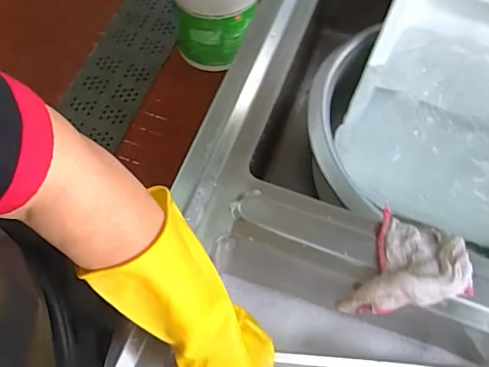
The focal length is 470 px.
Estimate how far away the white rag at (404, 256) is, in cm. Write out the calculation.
Edges: (350, 294), (471, 294)
Real span: about 12.7 cm
Span in the image = 471 - 350 = 121 px
Depth = focal length * real span / span in the image = 470 * 12.7 / 121 = 49.3 cm
